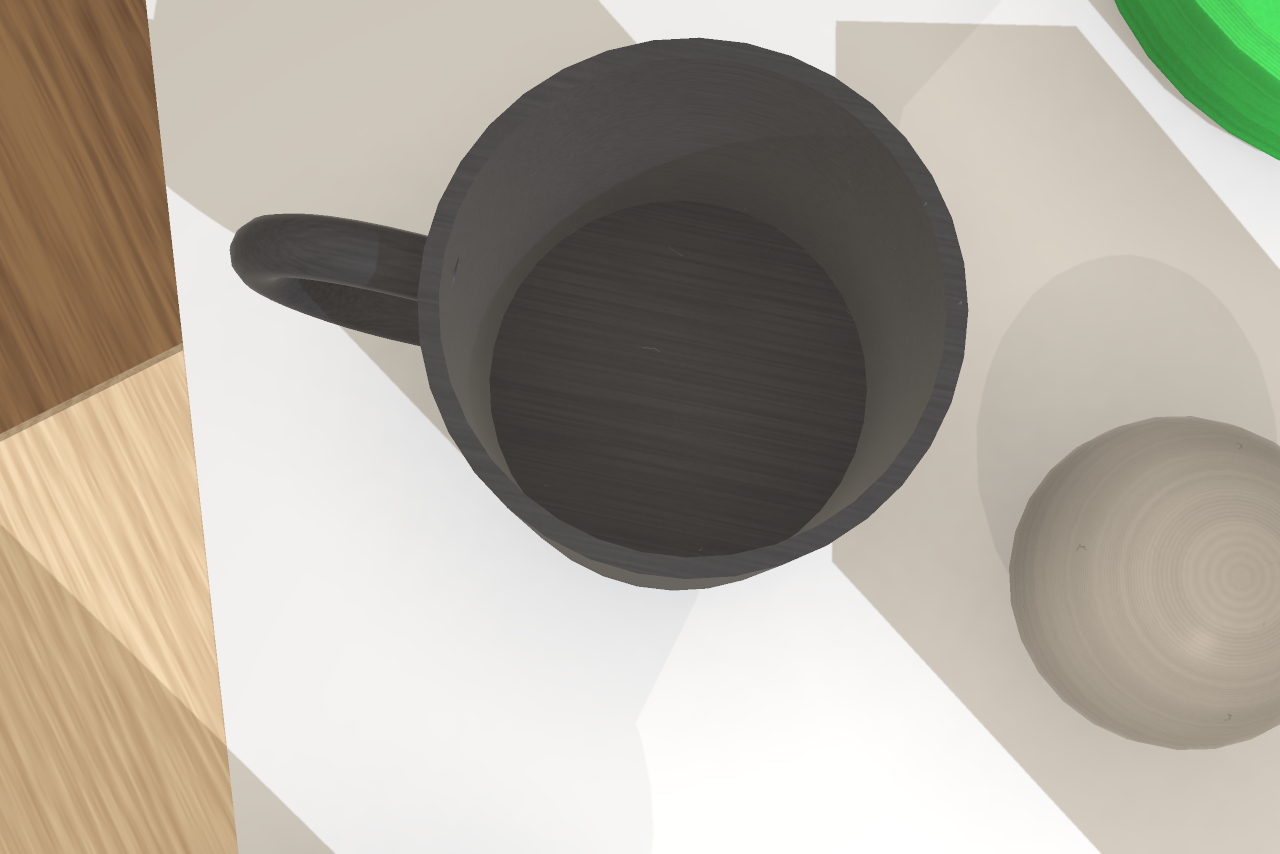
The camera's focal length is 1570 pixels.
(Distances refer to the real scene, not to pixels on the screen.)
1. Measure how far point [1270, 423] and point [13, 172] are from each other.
The vector from point [1270, 423] to point [13, 172] has a length of 0.823 m.
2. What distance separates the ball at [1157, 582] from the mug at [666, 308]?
The distance from the ball at [1157, 582] to the mug at [666, 308] is 0.105 m.
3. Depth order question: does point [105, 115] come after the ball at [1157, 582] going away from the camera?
yes
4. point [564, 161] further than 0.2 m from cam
yes
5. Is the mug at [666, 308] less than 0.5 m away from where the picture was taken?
yes
